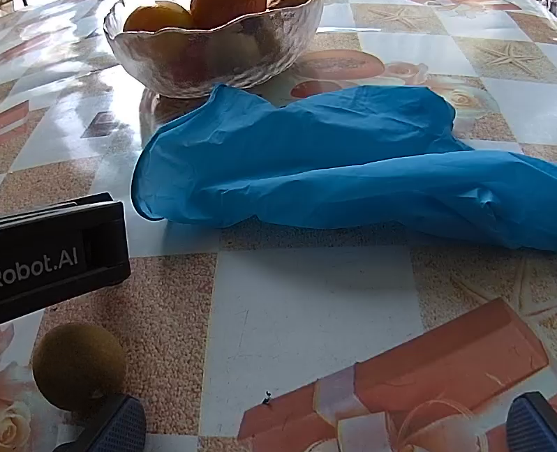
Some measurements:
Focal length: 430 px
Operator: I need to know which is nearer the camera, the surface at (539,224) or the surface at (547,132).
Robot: The surface at (539,224)
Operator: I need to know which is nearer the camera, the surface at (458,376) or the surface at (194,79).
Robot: The surface at (458,376)
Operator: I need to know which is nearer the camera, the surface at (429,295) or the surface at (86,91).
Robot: The surface at (429,295)
